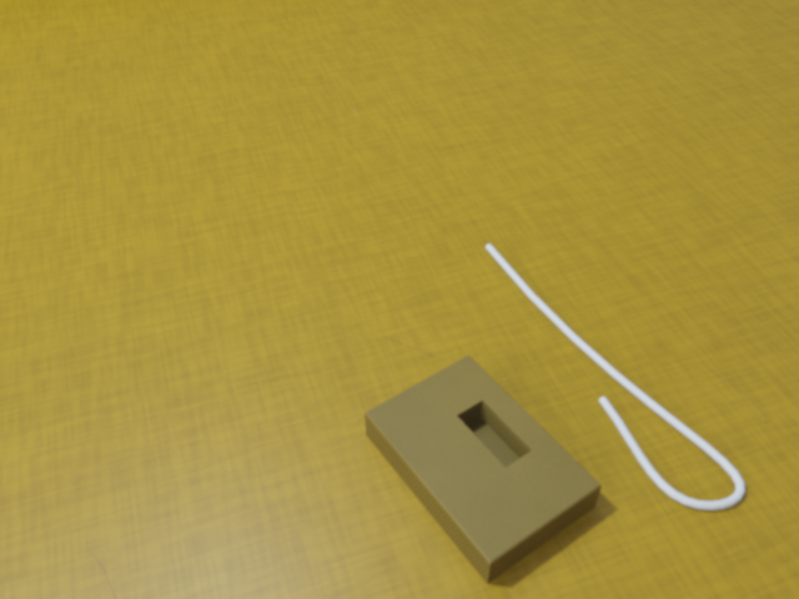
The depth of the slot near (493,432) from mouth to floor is 1.0 cm.
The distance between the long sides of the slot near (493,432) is 1.2 cm.
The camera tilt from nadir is 45°.
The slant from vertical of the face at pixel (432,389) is 90°.
